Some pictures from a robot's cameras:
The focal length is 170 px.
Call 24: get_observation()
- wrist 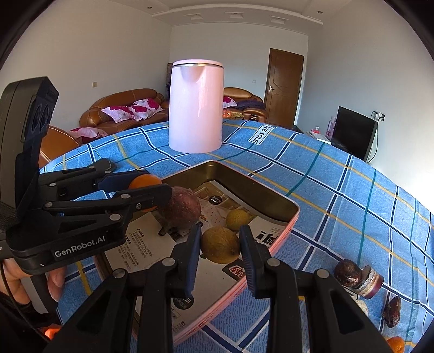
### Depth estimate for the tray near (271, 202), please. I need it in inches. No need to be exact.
Depth: 8in.

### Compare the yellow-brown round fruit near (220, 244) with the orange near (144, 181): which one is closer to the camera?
the yellow-brown round fruit

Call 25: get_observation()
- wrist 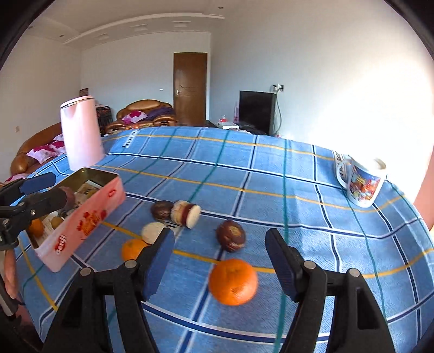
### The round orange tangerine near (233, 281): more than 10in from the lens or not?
no

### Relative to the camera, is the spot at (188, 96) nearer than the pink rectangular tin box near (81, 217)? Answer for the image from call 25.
no

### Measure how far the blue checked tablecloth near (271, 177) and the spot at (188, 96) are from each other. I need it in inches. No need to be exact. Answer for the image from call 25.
My estimate is 170in.

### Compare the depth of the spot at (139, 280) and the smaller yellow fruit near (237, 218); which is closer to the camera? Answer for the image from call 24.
I'd say the spot at (139, 280).

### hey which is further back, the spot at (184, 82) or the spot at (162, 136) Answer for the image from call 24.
Farther: the spot at (162, 136)

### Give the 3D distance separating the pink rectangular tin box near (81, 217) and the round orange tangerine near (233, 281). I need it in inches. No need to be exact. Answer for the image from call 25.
Roughly 9in in a straight line.

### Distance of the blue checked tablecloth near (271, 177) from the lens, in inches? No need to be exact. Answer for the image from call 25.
That's 14in.

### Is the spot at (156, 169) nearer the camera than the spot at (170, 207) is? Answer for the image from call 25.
no

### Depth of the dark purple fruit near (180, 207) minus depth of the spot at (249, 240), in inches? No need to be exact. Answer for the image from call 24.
Roughly 3in farther from the camera.

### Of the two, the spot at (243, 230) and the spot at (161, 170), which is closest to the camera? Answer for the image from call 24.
The spot at (243, 230), I think.

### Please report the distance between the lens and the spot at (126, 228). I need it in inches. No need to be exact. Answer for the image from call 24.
Roughly 3in.

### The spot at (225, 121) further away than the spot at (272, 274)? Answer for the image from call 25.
yes

